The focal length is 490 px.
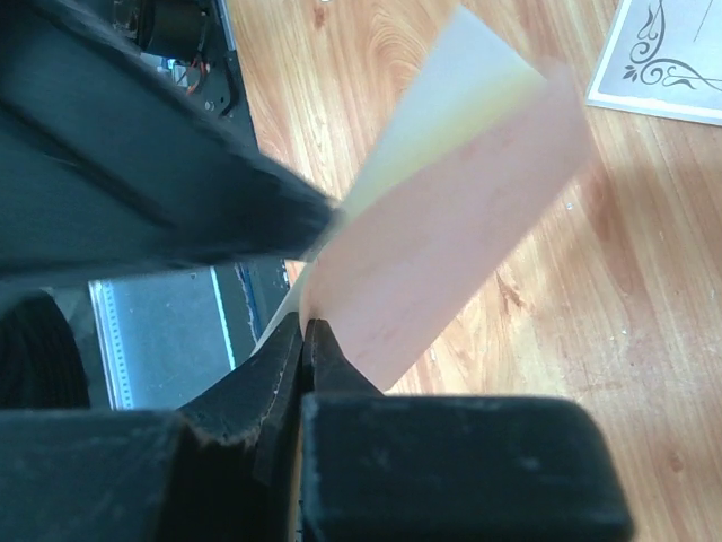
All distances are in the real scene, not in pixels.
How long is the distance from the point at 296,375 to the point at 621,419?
8.69 inches

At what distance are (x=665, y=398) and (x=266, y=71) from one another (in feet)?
1.27

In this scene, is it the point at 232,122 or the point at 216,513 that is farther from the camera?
the point at 232,122

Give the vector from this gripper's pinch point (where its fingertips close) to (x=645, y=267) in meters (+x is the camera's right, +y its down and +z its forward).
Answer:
(0.153, -0.019, 0.094)

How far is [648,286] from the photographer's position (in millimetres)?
242

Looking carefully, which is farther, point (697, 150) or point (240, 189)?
point (697, 150)

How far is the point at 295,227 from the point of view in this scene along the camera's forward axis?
100 mm

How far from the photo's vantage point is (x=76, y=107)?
0.279 feet

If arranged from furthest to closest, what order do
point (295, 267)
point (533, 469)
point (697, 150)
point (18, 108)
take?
point (295, 267) → point (697, 150) → point (18, 108) → point (533, 469)

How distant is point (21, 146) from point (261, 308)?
1.287 feet

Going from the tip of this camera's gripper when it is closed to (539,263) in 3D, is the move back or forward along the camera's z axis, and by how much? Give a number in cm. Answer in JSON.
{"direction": "forward", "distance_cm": 12.9}

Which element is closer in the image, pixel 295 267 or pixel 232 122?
pixel 295 267

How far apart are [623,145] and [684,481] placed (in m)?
0.16

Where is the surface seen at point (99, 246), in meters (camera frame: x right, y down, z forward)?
(-0.051, -0.005, 0.090)

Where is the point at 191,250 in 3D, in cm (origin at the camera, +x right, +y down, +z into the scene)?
(-3.4, -0.4, 9.5)

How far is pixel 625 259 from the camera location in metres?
0.25

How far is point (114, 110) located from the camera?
8.7 centimetres

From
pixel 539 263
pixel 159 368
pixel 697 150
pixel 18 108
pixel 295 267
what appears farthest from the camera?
pixel 159 368

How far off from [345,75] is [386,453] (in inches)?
14.67

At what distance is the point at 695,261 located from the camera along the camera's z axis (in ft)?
0.75

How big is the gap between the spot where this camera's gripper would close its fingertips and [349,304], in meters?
0.01

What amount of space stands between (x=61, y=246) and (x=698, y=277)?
25.2 centimetres

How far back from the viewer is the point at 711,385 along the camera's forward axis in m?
0.23

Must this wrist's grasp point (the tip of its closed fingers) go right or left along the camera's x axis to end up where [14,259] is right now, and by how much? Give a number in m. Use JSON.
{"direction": "left", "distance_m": 0.049}

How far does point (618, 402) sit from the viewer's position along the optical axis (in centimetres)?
25.6

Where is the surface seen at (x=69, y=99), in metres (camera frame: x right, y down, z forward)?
(-0.054, -0.031, 0.084)

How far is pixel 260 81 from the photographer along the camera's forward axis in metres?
0.44
